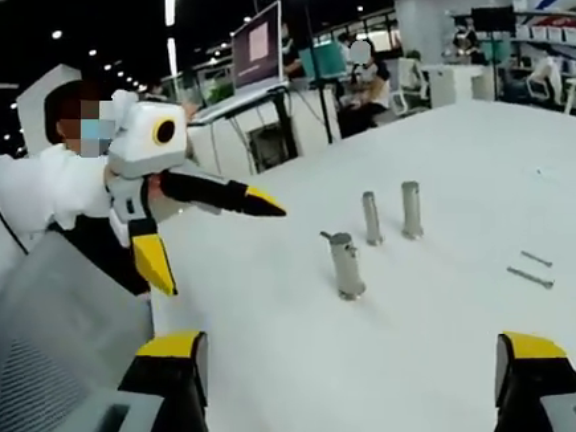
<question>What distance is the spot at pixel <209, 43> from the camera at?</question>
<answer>4706mm</answer>
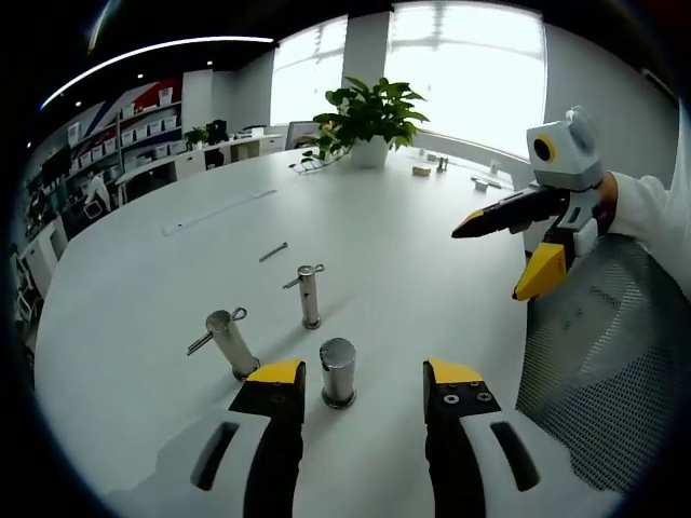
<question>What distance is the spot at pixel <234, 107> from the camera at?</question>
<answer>3835mm</answer>
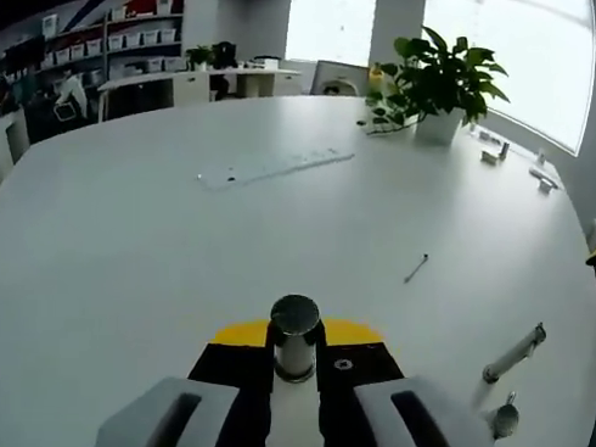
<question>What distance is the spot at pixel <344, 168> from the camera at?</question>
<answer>430mm</answer>
